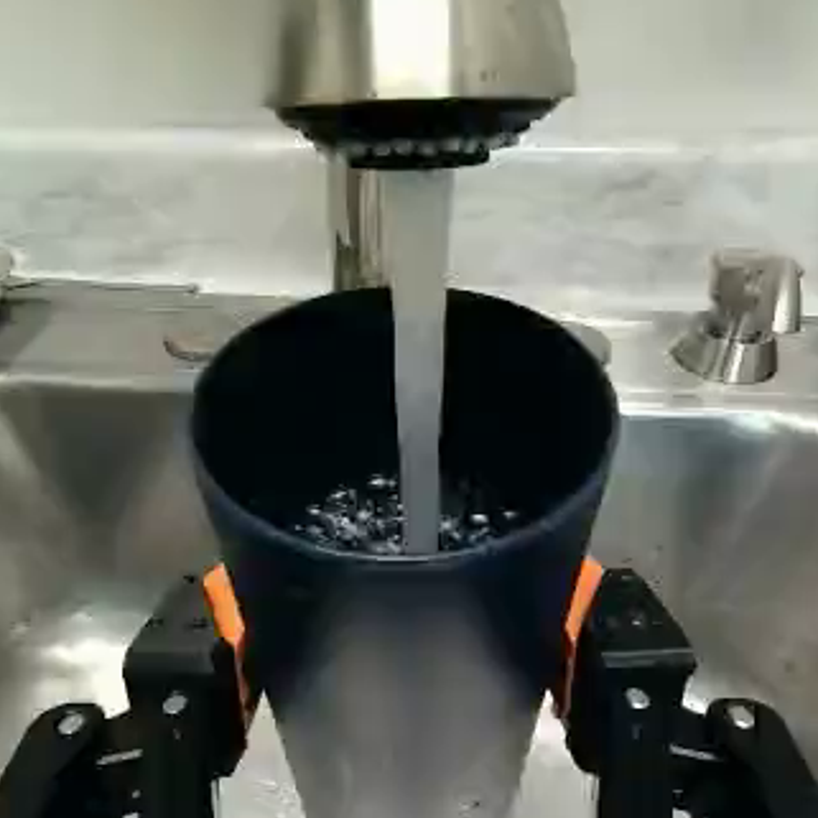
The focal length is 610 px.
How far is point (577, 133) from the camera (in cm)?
37.0
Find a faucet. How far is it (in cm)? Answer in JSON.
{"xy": [730, 342], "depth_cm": 32.3}
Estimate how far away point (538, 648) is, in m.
0.103
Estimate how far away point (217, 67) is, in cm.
37.5
